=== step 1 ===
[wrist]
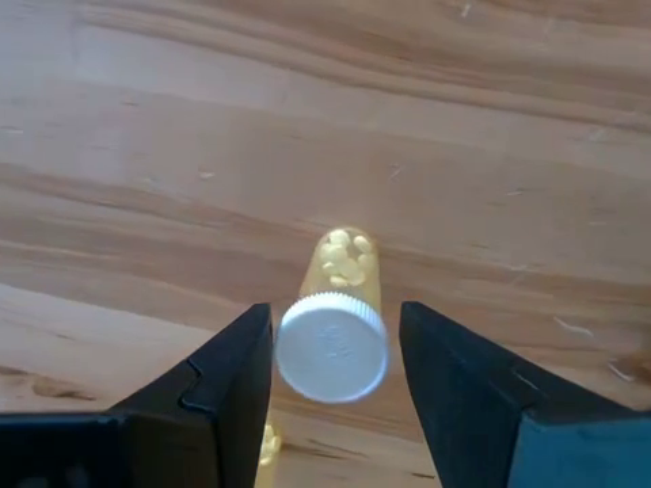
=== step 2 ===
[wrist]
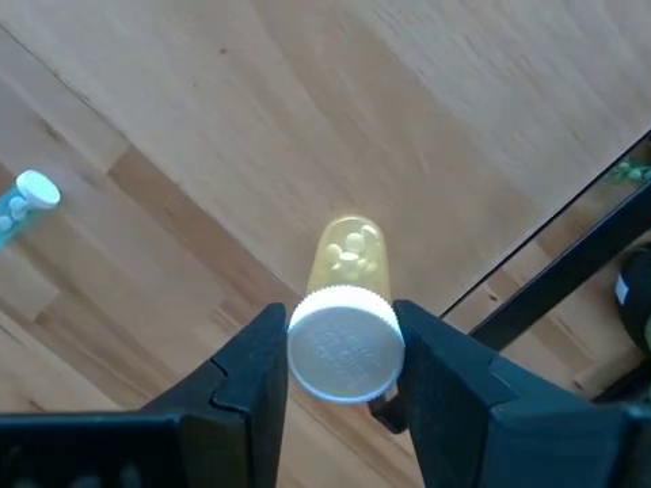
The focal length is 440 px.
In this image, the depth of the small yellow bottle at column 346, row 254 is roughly 4.9 in.
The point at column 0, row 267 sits 11.6 in from the camera.
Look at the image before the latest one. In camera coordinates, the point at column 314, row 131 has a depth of 5.8 in.
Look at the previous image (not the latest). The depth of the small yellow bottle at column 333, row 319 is 4.1 in.
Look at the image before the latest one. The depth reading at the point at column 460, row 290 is 6.5 in.
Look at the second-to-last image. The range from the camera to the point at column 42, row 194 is 6.4 in.
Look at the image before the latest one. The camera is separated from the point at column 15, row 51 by 5.7 in.
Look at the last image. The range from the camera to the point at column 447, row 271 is 6.4 in.
